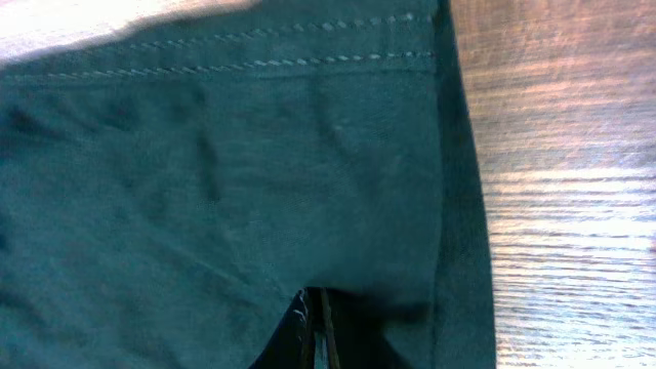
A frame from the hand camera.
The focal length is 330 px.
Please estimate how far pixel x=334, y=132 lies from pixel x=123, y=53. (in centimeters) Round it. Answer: 8 centimeters
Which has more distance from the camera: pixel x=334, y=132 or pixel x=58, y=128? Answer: Pixel x=58, y=128
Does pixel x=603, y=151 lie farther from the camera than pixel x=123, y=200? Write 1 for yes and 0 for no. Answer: 0
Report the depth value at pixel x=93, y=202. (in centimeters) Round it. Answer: 12 centimeters
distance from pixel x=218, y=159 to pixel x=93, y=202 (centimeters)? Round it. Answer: 5 centimeters
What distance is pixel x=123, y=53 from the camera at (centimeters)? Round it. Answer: 11 centimeters
